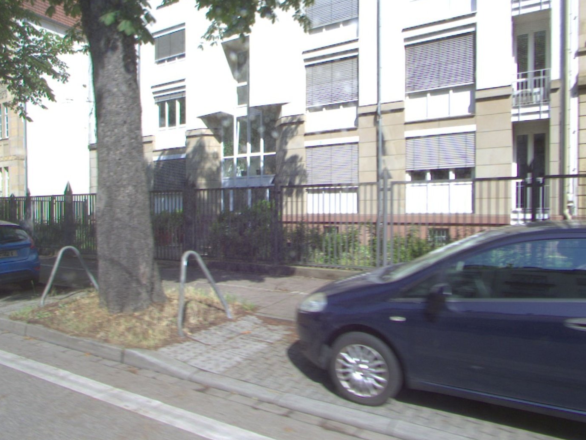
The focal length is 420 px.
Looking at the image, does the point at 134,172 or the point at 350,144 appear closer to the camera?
the point at 134,172

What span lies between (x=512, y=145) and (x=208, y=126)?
1188 cm

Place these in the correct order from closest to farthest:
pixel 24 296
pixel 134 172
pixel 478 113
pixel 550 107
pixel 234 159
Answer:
pixel 134 172, pixel 24 296, pixel 550 107, pixel 478 113, pixel 234 159

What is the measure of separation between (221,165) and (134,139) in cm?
1290

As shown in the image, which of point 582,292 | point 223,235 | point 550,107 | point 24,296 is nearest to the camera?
point 582,292

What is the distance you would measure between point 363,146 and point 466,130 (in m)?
3.31

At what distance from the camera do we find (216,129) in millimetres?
18519

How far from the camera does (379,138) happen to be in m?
14.2

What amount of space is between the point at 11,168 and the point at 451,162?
1050 inches

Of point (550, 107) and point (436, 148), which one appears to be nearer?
point (550, 107)

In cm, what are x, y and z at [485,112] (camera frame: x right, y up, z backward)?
(579, 310, -1279)

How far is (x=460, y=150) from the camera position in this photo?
13.2m

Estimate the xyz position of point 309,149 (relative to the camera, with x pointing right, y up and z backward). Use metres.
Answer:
(0.60, 2.55, -15.82)

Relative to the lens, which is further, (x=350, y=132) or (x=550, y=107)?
(x=350, y=132)

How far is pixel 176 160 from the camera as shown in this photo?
19281 mm

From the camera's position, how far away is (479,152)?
1291cm

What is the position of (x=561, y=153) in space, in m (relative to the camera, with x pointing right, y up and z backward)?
(7.47, 1.79, -11.89)

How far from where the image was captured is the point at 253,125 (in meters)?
19.3

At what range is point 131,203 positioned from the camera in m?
5.66

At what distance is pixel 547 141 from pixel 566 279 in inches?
410

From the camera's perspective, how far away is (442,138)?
1345 centimetres

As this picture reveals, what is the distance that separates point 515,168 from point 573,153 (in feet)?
5.36

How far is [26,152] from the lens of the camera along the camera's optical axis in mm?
26361
